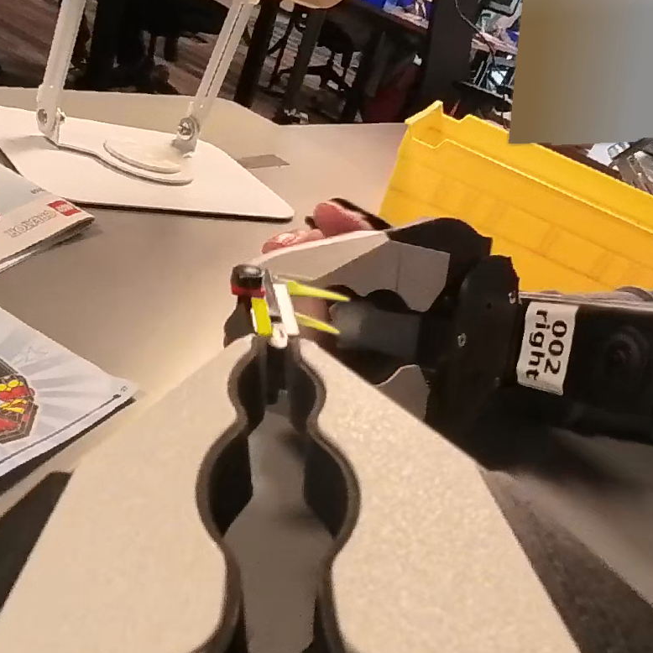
[request] From the camera, how far is the yellow bin at [553, 210]?
[reply] 21.9 inches
[request] Along the viewing direction, how far away is point [154, 433]?
[reply] 4.0 inches
[request] Point [358, 459] is how far from the camera?
[reply] 3.8 inches
[request] How do point [570, 509] and point [360, 95] compare, which is closer to the camera?
[reply] point [570, 509]
[request] So how far away from us is point [509, 467] in this picture?
[reply] 14.7 inches
[request] What depth would a depth sensor at the camera report for point [352, 263]?
[reply] 9.5 inches
